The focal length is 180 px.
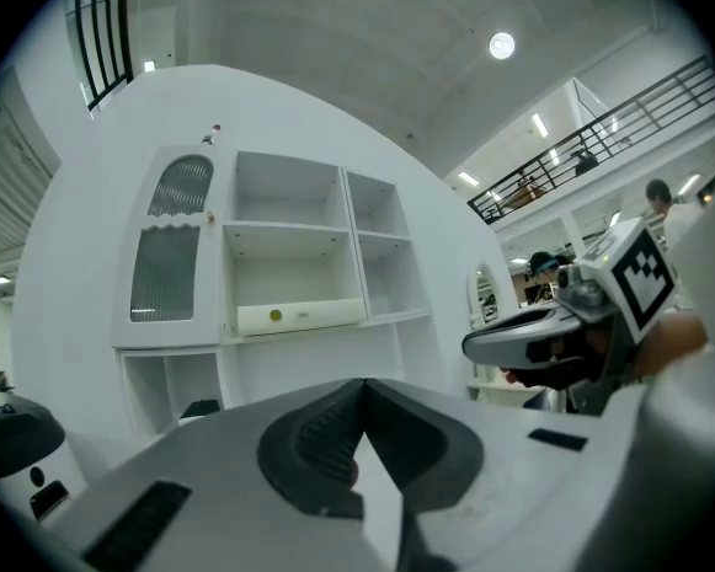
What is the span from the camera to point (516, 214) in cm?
283.1

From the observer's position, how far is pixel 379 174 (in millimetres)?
1204

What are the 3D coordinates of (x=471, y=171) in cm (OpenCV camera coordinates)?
(302.7, -303.5, 396.0)

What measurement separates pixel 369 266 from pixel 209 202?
70.3cm

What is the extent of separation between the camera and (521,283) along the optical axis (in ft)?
16.583

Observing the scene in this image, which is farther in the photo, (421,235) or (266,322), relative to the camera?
(421,235)

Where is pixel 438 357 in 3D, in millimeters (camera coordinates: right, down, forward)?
(313, 277, 657)

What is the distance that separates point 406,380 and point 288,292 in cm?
67.3

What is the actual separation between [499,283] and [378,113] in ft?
13.355

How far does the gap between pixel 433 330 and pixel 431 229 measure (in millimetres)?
880

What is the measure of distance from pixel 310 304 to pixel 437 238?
116.7 centimetres

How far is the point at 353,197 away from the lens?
0.861m

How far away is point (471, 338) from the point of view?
156 millimetres

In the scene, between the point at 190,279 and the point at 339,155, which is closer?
the point at 190,279

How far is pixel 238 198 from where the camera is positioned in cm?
65.3

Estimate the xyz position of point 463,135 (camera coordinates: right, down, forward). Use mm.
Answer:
(2451, -3494, 3221)

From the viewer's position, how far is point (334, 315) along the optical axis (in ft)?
1.532

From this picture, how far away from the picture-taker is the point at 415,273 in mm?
731

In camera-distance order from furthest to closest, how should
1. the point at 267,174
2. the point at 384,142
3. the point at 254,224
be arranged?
the point at 384,142
the point at 267,174
the point at 254,224

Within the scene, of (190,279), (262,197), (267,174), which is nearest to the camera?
(190,279)

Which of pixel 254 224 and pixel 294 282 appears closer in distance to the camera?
pixel 254 224

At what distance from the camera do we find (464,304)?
1.208 meters

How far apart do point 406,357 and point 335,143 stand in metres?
1.414
